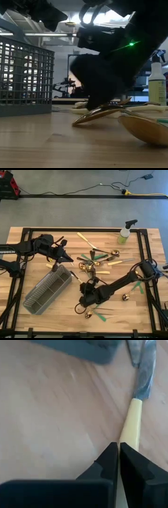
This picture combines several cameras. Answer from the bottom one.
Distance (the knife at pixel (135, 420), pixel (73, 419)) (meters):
0.051
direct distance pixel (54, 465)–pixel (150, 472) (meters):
0.066
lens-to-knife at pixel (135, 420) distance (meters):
0.122
